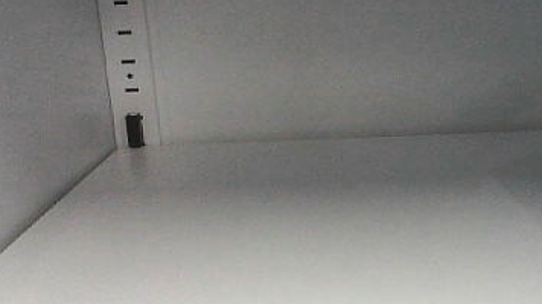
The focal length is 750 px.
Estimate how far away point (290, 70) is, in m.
0.55
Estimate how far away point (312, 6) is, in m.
0.53
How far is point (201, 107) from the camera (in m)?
0.55
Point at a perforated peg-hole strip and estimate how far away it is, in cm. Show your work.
Position in the image: (122, 14)
Edge pixels: (99, 13), (143, 8)
Span in the image = sqrt((143 - 99)**2 + (13 - 8)**2) = 44 px
Physical span ~ 3.0 cm
Depth = focal length * physical span / span in the image = 750 * 3.0 / 44 = 51.1 cm
